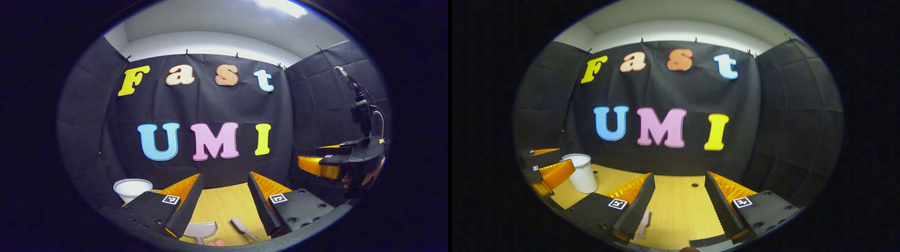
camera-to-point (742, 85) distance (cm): 57.9
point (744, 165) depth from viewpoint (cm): 67.6
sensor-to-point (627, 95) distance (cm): 56.4
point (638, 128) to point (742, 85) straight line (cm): 70.4
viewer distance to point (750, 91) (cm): 57.3
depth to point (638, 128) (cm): 59.9
